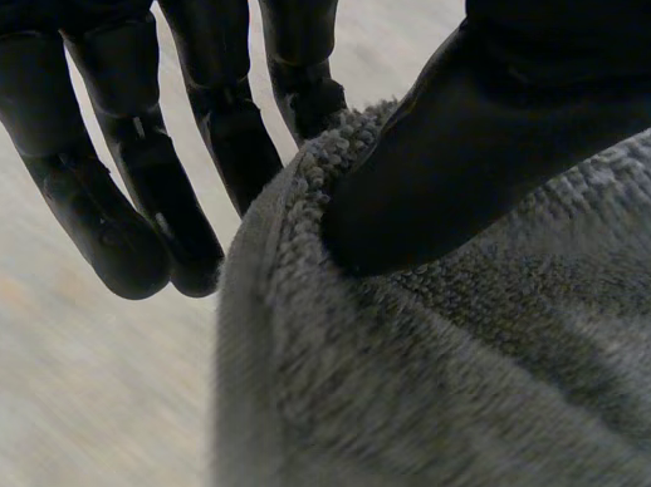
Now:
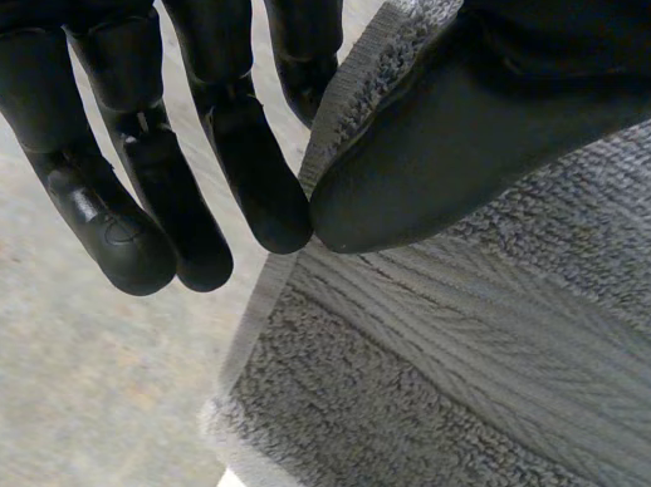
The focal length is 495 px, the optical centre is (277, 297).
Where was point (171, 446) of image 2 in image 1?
out of view
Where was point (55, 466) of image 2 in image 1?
out of view
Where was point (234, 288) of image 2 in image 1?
hidden
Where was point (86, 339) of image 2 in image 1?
[141, 411]
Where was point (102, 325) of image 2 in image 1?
[163, 400]
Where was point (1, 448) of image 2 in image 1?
out of view
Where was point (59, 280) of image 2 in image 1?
[132, 338]
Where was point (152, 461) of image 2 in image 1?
out of view
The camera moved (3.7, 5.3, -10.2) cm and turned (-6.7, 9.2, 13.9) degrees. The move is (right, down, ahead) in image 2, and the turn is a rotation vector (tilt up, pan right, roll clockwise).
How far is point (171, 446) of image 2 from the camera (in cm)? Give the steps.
Match in image 1: out of view, so can't triangulate
Depth ~ 65.7 cm
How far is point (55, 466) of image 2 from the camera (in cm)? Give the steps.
Match in image 1: out of view, so can't triangulate
Depth ~ 61.7 cm
